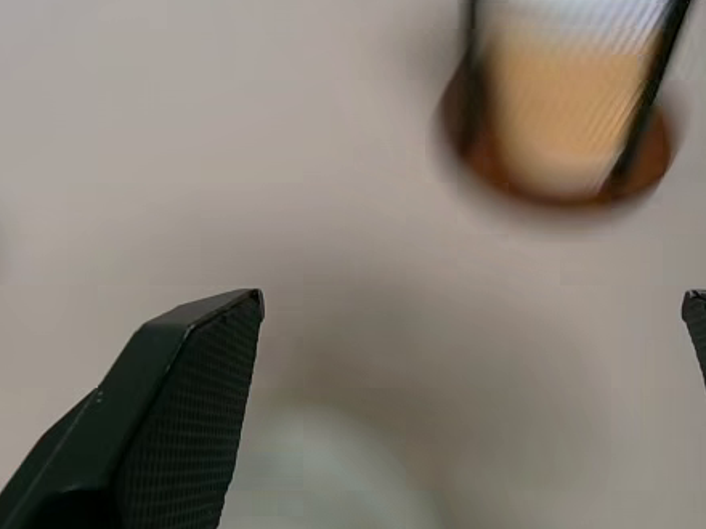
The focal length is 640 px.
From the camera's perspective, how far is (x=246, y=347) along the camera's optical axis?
0.100m

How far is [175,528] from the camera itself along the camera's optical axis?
72 millimetres

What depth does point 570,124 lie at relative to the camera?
0.227m

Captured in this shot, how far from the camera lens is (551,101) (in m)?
0.223

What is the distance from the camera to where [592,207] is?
0.253 metres

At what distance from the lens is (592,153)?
235mm

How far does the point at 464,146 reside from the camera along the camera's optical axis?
0.921 ft

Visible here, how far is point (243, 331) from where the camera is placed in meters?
0.099

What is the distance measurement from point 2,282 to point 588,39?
0.818ft

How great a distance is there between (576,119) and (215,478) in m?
0.189

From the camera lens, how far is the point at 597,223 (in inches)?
9.88

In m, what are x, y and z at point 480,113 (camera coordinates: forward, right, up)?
(0.259, 0.053, 0.063)

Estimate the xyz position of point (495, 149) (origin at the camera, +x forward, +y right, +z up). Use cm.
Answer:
(26.9, 6.1, 4.9)

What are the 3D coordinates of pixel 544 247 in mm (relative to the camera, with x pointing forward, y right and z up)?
(248, 77, 7)
